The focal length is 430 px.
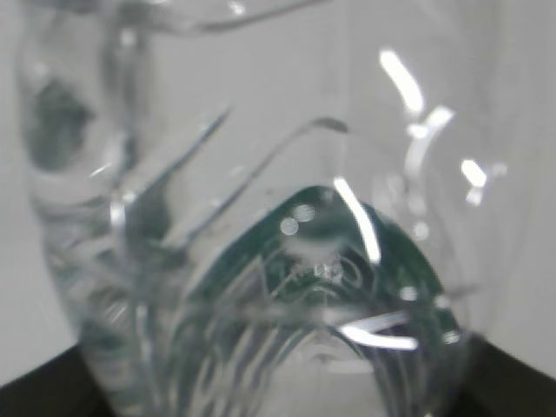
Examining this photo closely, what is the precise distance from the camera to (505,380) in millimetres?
68

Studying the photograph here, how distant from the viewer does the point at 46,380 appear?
67 millimetres

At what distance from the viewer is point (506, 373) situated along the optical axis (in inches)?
2.77

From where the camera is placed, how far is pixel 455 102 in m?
0.304

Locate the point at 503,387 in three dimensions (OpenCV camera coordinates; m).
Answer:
(0.034, 0.030, 0.066)

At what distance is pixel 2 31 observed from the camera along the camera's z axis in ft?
0.938

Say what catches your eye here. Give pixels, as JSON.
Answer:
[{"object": "Yibao mineral water", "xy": [286, 244]}]

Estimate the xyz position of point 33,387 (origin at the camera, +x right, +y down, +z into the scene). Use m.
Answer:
(-0.037, 0.029, 0.065)

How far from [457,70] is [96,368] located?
0.305 metres

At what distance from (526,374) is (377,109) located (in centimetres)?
24.5

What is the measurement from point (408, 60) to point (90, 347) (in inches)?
11.14

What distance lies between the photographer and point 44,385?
0.065 m

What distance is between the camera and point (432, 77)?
302 millimetres

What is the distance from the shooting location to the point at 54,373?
6.9 cm
